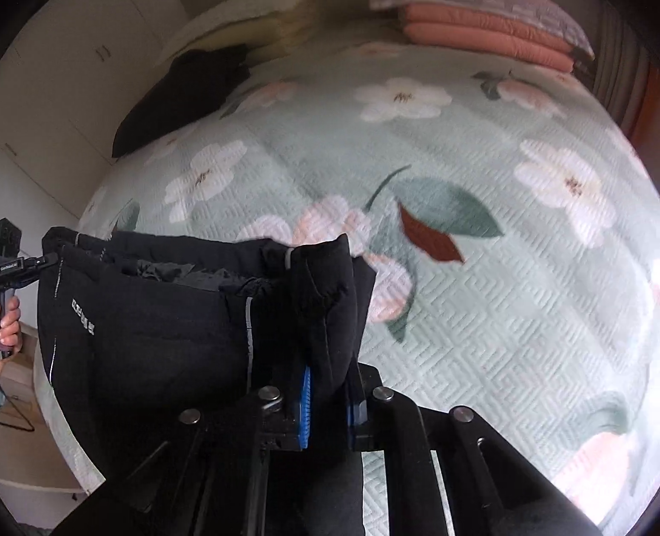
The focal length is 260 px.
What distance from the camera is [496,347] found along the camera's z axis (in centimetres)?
20.4

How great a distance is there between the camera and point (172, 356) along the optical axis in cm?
18.2

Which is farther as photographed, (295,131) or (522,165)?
(295,131)

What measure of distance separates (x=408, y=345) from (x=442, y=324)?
0.131ft

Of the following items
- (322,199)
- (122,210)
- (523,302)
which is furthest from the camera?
(122,210)

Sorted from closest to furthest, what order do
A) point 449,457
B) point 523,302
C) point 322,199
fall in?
point 449,457
point 523,302
point 322,199

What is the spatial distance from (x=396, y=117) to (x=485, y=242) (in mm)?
271

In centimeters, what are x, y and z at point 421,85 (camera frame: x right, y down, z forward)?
(19.1, -38.3, 42.0)

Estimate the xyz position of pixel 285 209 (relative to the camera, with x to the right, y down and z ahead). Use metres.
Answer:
(-0.060, -0.080, 0.346)

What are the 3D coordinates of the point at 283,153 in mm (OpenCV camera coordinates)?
(-78, -196, 410)

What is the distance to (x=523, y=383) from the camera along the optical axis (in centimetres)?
17.9

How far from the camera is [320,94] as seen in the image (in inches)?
19.17

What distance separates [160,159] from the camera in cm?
57.4

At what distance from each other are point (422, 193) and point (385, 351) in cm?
19.8

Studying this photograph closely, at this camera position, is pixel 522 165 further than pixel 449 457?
Yes

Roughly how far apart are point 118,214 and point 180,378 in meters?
0.614

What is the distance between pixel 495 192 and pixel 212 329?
0.359 meters

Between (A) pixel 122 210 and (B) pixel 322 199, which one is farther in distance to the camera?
(A) pixel 122 210

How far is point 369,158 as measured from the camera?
1.158 feet

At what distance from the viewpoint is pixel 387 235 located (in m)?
0.289

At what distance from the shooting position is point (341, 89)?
1.553ft

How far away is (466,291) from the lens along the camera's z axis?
238 mm

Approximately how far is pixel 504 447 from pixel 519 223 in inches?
11.80
